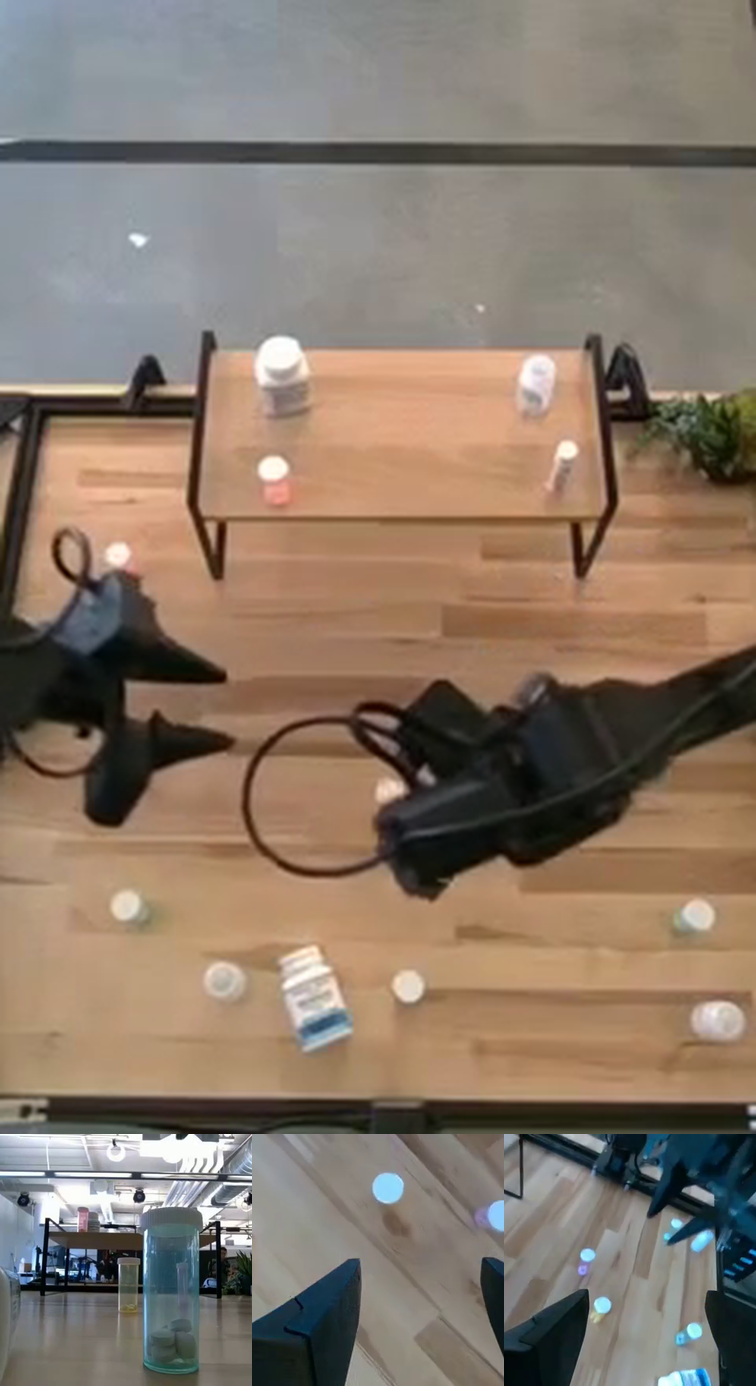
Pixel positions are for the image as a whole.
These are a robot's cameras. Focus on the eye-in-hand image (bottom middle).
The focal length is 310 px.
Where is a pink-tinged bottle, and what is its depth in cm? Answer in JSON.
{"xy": [502, 1216], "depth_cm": 26.3}
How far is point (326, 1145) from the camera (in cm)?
32.5
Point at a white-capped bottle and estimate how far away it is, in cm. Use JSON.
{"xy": [389, 1188], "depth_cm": 26.3}
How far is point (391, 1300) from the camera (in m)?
0.321
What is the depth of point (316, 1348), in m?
0.061
